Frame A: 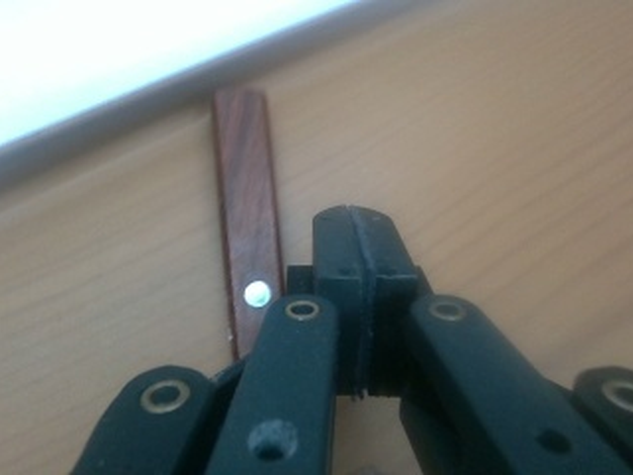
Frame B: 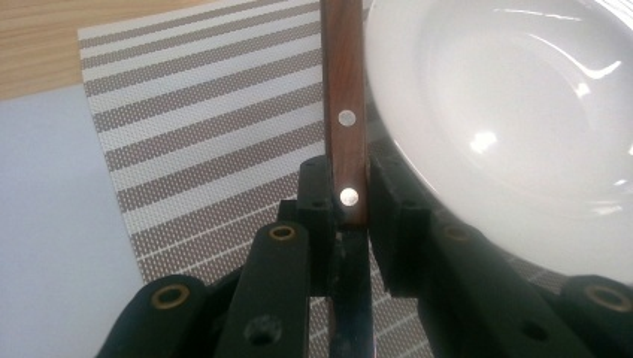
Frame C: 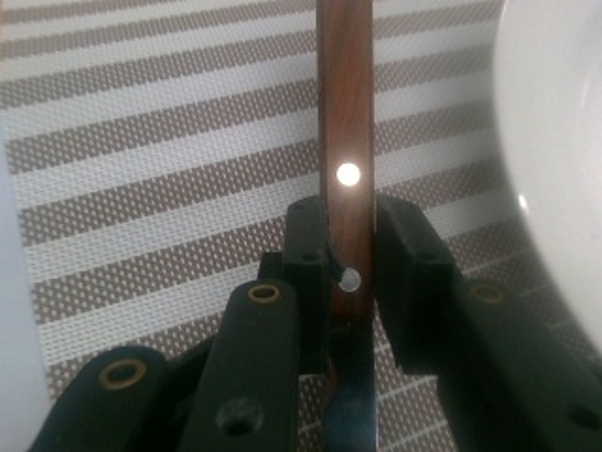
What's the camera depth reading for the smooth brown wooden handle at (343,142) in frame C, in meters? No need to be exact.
About 0.10 m.

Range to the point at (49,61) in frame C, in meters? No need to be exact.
About 0.14 m.

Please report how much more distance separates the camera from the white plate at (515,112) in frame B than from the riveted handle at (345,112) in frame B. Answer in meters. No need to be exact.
About 0.10 m.

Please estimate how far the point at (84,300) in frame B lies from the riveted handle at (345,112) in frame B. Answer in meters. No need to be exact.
About 0.14 m.

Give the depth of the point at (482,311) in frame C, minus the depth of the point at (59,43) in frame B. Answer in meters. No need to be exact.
-0.13 m.

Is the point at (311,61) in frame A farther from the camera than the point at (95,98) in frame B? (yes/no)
No.

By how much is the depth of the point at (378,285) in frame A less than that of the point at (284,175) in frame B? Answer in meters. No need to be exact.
0.09 m.

